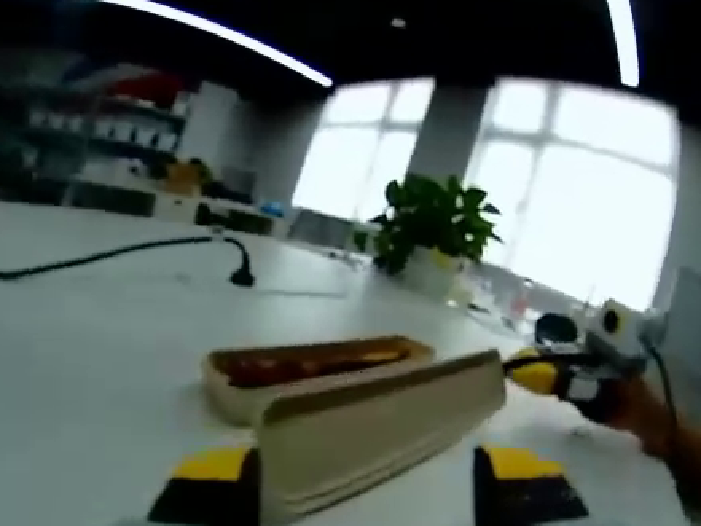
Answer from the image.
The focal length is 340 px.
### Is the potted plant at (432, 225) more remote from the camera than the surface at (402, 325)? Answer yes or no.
yes

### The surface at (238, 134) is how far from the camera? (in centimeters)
473.1

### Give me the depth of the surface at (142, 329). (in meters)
0.236

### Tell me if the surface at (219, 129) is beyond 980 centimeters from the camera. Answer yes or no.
no

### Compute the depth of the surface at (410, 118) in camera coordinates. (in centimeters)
326.2

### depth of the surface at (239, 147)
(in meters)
4.783

